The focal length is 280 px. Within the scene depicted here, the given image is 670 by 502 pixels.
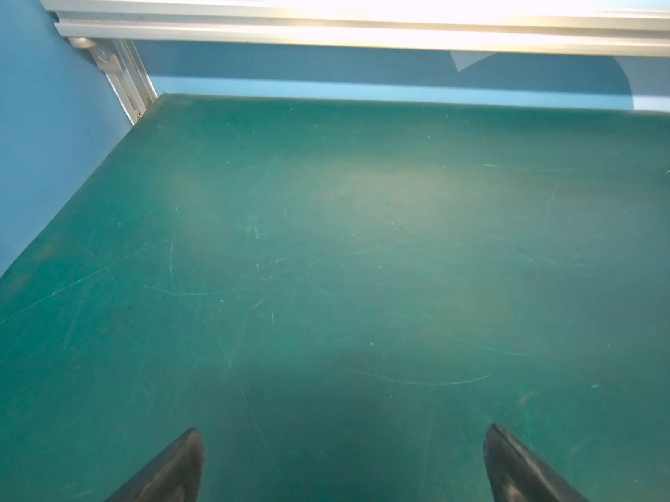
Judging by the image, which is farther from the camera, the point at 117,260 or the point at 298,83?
the point at 298,83

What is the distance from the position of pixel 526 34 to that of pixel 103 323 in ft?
1.43

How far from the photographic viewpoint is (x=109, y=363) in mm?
168

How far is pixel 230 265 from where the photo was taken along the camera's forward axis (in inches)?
8.35

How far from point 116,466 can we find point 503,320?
0.23 m

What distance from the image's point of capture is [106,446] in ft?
0.46

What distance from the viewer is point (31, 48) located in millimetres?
303

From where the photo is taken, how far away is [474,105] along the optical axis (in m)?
0.36

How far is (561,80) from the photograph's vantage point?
340 millimetres

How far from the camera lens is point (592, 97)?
13.68 inches

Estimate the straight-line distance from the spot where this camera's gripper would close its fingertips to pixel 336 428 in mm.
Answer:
60

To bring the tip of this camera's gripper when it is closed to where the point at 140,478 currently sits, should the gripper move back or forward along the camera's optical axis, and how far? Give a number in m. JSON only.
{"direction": "back", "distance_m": 0.018}

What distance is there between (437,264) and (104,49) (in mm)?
403

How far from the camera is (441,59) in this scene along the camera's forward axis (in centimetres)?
33.4

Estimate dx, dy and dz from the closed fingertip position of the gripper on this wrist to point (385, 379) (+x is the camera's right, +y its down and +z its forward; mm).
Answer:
(28, 11, 69)

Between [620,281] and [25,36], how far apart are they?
0.55 metres

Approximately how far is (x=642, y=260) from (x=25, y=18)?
57.7 centimetres

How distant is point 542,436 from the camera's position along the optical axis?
13.7 centimetres

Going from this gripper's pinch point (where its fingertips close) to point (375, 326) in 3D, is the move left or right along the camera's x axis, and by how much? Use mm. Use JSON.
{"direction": "right", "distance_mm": 25}

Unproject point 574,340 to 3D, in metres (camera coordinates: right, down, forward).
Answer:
(0.152, 0.053, 0.170)

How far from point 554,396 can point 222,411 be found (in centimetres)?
18.5

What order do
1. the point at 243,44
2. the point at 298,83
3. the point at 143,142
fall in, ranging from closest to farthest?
1. the point at 143,142
2. the point at 243,44
3. the point at 298,83

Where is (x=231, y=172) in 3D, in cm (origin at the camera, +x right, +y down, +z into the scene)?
(-10.1, -7.0, 28.5)

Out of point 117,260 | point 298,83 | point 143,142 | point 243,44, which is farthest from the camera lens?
point 298,83

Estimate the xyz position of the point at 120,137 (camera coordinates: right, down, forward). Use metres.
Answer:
(-0.274, -0.134, 0.383)

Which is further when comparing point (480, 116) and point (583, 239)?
point (480, 116)

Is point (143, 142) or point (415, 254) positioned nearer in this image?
point (415, 254)
